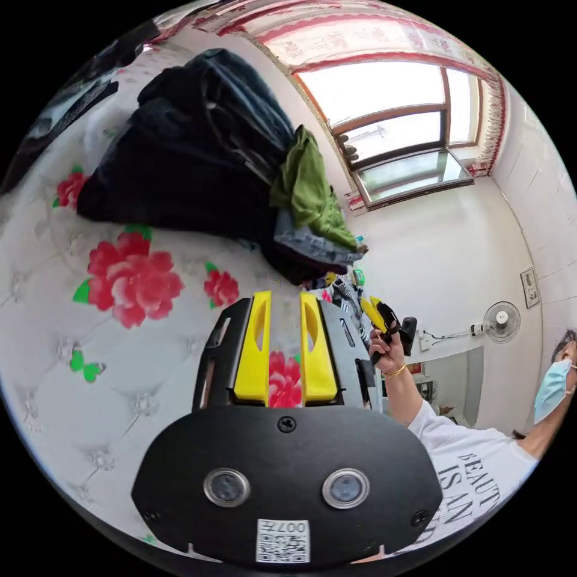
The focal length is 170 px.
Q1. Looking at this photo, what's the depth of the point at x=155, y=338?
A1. ~7.8 inches.

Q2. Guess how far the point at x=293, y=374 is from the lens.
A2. ~18.1 inches.

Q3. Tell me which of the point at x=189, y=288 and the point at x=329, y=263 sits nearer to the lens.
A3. The point at x=189, y=288.

